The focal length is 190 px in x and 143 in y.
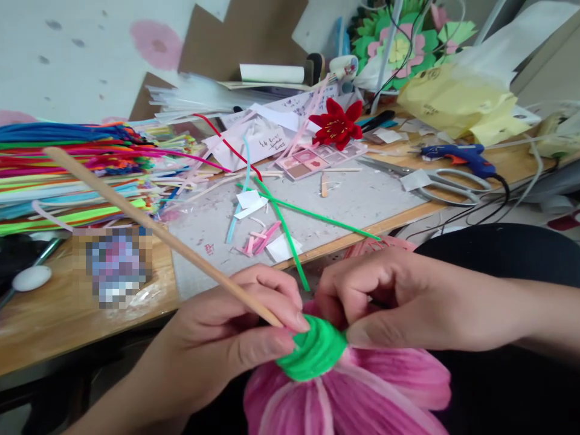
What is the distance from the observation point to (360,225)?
29.9 centimetres

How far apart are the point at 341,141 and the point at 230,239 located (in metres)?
0.362

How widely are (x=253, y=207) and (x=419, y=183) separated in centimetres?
29.9

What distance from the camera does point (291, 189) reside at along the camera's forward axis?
37.9 centimetres

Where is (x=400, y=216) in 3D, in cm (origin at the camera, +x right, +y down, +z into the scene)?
(17.6, -0.2, 29.5)

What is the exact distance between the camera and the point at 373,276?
11.1cm

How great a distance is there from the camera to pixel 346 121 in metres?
0.391

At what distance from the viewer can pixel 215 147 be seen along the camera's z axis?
1.294 feet

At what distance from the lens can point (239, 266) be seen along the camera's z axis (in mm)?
291

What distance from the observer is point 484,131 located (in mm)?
347

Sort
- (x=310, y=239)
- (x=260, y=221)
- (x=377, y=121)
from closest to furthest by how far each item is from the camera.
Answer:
(x=310, y=239) < (x=260, y=221) < (x=377, y=121)

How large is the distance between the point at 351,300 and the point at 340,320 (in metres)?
0.024

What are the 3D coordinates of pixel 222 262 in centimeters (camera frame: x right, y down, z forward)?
(-10.5, 9.3, 30.1)

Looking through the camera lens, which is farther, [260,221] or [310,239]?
[260,221]

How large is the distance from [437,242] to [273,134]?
42.0 centimetres

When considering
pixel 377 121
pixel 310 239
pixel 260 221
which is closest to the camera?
pixel 310 239

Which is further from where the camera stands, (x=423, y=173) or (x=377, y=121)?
(x=377, y=121)

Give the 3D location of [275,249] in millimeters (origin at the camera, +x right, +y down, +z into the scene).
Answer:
(-23, 64, 292)

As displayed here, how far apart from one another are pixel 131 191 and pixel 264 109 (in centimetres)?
37.2

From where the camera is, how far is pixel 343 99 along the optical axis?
497mm

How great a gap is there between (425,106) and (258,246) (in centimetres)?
50.9

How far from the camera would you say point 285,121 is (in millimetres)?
460
